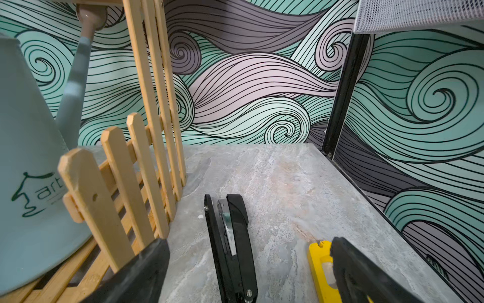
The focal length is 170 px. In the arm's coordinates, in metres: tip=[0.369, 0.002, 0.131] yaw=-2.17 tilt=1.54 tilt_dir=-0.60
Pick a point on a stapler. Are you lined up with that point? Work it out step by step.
Stapler: at (231, 236)
Going straight down, the gripper lands: below the picture
Error right in the picture ≈ -0.017 m
Error up in the picture ≈ 0.085 m
Picture right, in the arm's axes = (cos(yaw), sin(yaw)) = (cos(-2.17), sin(-2.17)) = (-0.564, -0.826)
Picture up, in the arm's axes = (-sin(yaw), cos(yaw)) = (0.826, -0.564)
Move = error right * picture right + error up * picture up = -0.017 * (-0.564, -0.826) + 0.085 * (0.826, -0.564) = (0.080, -0.034) m
Goal = tip + move = (0.369, 0.002) + (0.080, -0.034) = (0.449, -0.032) m
Distance to move = sqrt(0.080^2 + (-0.034)^2) = 0.087 m
Lined up (within 0.02 m)? 0.087 >= 0.02, so no
